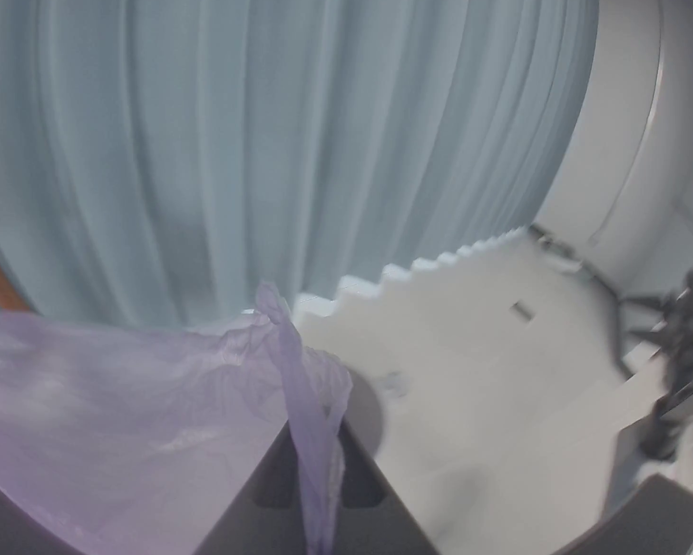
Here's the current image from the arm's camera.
> Camera-to-pixel column 405, row 476 range? Report lengths in inches. Answer in a sentence.
From the lens, pixel column 405, row 476 is about 19.2 inches away.
> Estimate, in the real 3D scene, the distance from pixel column 337, row 271 to pixel column 288, row 287. Report lengths in inches. Reply in plain English.
Straight-line distance, pixel column 337, row 271 to pixel column 288, row 287: 6.8 inches.
> Estimate the camera's range to pixel column 444, row 419. Report lengths in inches. Answer in a sentence.
From the lens, pixel column 444, row 419 is about 24.8 inches away.
> Compare pixel column 288, row 287 with pixel column 164, row 267: which one is closer to the camera? Answer in a sentence.
Of pixel column 288, row 287 and pixel column 164, row 267, the lower depth value goes to pixel column 164, row 267.
> Distance from camera to pixel column 530, row 321 minus distance to pixel column 444, row 70: what is it? Report lengths in inches. Answer in a sentence.
From the viewpoint, pixel column 530, row 321 is farther than pixel column 444, row 70 by approximately 21.7 inches.
> How far is pixel column 337, row 271 from where the picture was taken? Report lengths in inches. Answer in a sentence.
The estimated depth of pixel column 337, row 271 from the camera is 29.2 inches.
